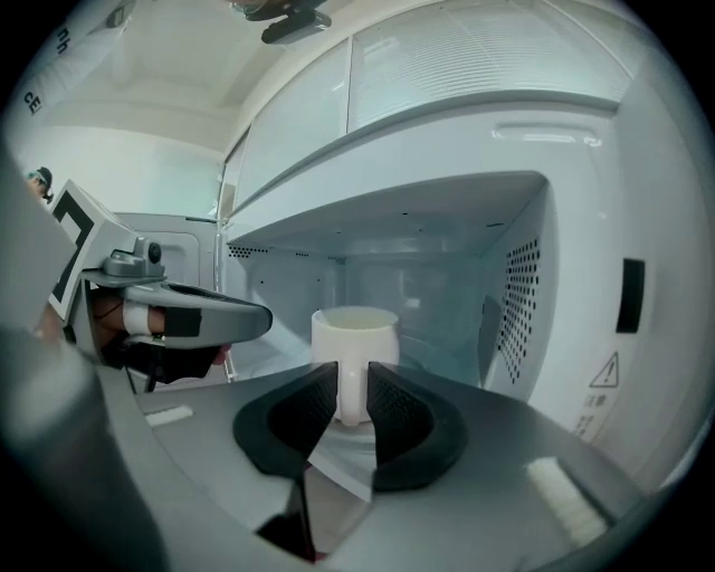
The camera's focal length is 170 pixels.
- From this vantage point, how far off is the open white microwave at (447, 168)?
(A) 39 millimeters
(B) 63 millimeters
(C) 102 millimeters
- B
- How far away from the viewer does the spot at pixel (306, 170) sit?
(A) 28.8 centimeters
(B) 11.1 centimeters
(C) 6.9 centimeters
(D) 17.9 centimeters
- B
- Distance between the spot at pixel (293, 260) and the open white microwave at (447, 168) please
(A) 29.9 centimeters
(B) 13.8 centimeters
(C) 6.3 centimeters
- A
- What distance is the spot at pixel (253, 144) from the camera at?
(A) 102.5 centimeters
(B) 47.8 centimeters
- A
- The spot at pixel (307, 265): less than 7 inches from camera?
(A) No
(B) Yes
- A
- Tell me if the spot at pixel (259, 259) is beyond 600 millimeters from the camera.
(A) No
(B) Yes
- A
